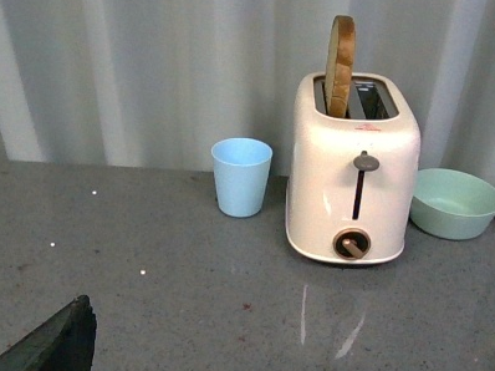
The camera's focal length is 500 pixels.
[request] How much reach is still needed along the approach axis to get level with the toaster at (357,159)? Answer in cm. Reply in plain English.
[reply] Along the gripper's pointing direction, the toaster at (357,159) lies ahead of the fingertips by 35.0cm.
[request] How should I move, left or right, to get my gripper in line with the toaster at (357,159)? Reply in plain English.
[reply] Relative to the end effector, the toaster at (357,159) falls on the right.
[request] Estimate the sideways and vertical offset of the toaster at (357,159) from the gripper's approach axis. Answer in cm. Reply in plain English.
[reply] To line the gripper up with the toaster at (357,159) in its own frame, it should move 9.0cm right and 12.3cm down.
